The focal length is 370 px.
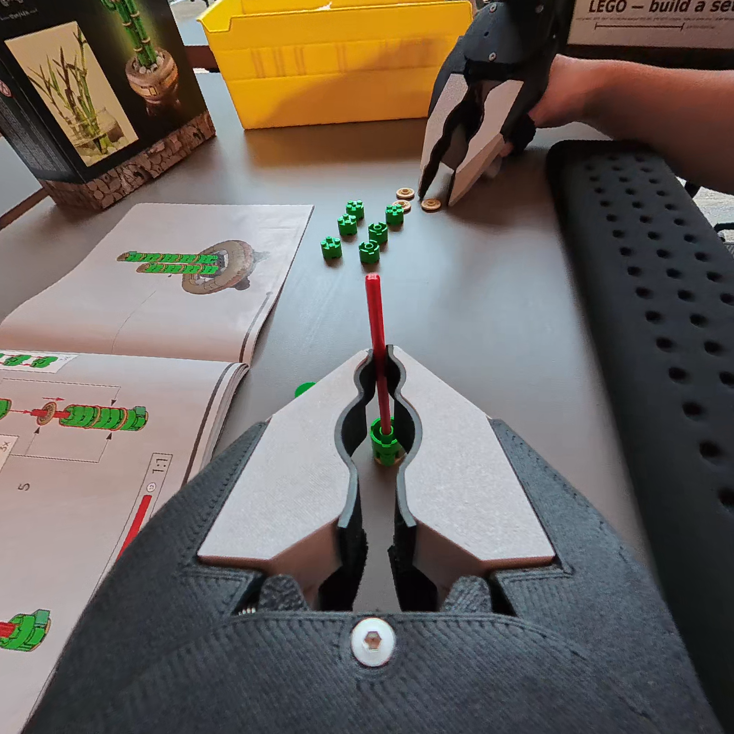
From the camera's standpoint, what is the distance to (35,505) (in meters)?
0.184

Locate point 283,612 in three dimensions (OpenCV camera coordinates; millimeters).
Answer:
(-12, 38, 55)

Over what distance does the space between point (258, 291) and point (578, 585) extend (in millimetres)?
265

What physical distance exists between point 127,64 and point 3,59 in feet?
0.340

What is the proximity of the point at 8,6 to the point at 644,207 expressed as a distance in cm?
48.3

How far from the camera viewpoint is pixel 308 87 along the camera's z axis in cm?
44.9

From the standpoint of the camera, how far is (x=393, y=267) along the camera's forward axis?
0.946 feet

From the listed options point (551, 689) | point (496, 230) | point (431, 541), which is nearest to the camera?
point (551, 689)

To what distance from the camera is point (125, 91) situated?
0.371m

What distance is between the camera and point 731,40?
0.423m

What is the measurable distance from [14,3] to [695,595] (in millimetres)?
531

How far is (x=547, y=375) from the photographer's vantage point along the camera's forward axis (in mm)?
211

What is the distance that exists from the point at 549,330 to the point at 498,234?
11.2cm

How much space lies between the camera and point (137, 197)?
0.389 metres

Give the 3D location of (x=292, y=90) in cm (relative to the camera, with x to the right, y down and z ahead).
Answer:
(-8.2, -31.9, 45.1)

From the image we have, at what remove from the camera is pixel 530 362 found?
21.9 centimetres

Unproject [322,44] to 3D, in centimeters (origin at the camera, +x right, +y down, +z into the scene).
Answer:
(-4.4, -34.2, 41.6)

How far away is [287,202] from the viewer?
0.364m

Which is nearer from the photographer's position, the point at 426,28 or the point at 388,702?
the point at 388,702

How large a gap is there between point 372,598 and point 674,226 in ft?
1.033

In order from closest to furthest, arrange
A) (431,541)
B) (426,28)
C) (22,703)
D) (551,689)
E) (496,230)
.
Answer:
(551,689) < (431,541) < (22,703) < (496,230) < (426,28)

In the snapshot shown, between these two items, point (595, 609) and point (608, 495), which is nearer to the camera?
point (595, 609)
